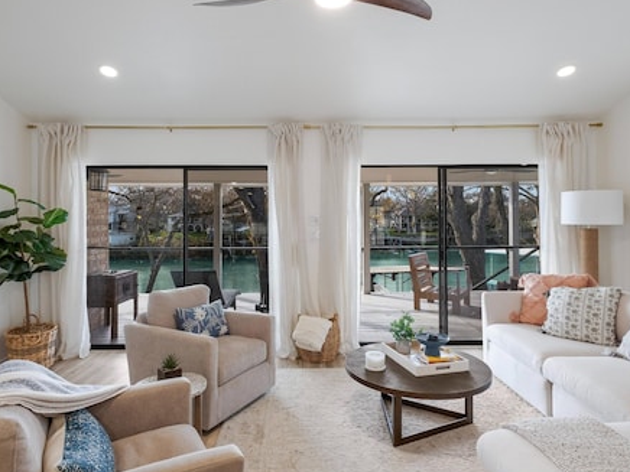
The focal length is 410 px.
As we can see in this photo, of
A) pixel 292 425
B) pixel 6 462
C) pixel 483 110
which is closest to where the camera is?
pixel 6 462

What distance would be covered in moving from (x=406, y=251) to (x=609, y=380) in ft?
8.98

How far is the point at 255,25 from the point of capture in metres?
3.04

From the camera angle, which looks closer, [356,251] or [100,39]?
[100,39]

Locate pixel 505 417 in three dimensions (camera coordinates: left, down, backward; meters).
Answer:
(-1.35, 1.28, -2.92)

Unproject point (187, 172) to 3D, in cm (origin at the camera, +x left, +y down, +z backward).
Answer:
(143, -72, -462)

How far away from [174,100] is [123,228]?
1638 millimetres

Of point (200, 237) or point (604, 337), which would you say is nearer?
point (604, 337)

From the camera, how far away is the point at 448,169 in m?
4.62

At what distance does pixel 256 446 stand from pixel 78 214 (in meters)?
3.17

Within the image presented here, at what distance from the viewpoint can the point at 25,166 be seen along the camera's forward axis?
437 cm

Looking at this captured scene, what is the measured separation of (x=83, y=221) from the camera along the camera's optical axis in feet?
14.5

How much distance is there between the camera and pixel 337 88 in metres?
3.85

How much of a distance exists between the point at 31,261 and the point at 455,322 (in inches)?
181

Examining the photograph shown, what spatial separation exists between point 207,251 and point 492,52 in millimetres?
3476

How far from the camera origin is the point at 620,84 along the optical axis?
12.4 feet

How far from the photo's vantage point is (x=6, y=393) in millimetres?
1392

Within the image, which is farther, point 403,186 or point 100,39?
point 403,186

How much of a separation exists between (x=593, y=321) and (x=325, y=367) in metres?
2.31

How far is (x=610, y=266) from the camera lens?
14.2 feet

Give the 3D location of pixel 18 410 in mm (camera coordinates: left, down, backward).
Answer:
(968, 569, -1377)

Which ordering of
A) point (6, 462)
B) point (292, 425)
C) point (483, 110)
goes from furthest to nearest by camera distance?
point (483, 110) > point (292, 425) > point (6, 462)

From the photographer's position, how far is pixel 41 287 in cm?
443
